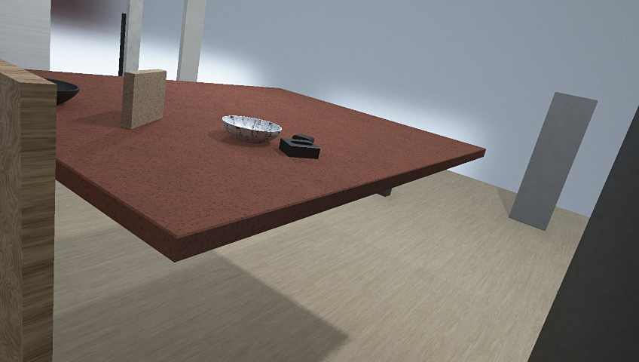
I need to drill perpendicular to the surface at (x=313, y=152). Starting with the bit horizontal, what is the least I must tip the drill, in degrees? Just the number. 0
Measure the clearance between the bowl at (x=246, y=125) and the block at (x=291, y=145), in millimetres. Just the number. 9
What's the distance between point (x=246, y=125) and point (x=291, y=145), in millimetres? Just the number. 154
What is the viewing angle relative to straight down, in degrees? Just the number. 73
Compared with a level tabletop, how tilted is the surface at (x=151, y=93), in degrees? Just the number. 90
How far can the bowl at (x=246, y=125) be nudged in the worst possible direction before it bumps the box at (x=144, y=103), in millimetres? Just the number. 129
